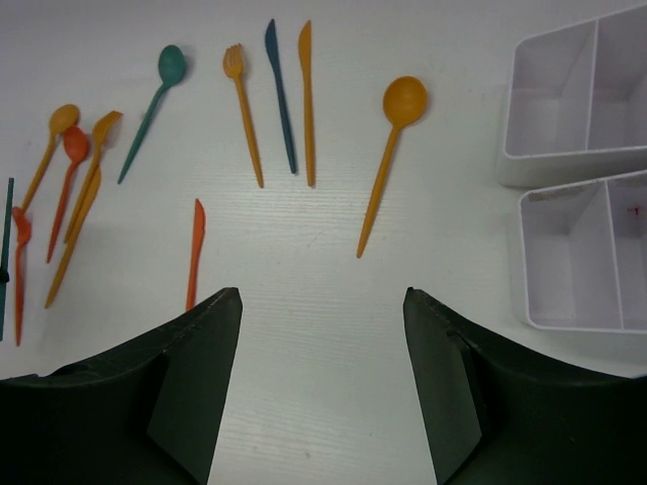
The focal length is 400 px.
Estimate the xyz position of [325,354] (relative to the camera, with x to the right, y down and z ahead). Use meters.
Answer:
(0.005, 0.106, 0.373)

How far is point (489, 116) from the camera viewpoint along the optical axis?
359mm

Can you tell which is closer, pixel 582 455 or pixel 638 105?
pixel 582 455

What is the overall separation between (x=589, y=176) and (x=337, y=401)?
0.27m

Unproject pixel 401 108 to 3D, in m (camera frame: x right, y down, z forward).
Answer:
(0.077, -0.125, 0.375)

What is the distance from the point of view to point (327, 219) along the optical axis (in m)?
0.39

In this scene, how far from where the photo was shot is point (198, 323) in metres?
0.10

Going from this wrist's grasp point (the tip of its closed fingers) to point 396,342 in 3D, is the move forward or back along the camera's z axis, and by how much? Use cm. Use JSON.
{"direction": "forward", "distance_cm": 20.6}

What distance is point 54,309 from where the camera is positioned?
482 mm

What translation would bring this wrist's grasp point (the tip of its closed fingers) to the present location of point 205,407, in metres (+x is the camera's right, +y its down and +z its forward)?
(-0.031, 0.025, -0.041)

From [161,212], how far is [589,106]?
1.350 ft

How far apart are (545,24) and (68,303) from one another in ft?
1.93

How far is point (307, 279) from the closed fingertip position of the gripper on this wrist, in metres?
0.24

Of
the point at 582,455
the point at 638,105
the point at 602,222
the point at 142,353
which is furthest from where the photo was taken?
the point at 638,105

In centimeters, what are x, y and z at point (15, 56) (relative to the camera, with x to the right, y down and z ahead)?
(-44.1, -26.8, 57.1)

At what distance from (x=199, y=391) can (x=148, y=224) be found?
0.40m

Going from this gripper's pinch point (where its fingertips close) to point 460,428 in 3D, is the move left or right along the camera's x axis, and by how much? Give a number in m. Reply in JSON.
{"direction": "right", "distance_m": 0.031}

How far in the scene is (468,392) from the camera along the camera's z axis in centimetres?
8.2

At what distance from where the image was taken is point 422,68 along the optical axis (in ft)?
1.26

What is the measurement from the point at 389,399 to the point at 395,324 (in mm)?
65

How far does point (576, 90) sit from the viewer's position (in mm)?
288

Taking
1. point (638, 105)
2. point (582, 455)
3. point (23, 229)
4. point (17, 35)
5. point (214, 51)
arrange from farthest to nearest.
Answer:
point (17, 35) > point (23, 229) > point (214, 51) > point (638, 105) > point (582, 455)

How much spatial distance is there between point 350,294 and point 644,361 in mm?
233

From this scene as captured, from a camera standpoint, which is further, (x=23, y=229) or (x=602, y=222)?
(x=23, y=229)

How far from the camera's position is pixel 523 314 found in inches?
11.13

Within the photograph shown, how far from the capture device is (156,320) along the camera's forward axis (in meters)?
0.43

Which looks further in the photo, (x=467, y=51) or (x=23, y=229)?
(x=23, y=229)
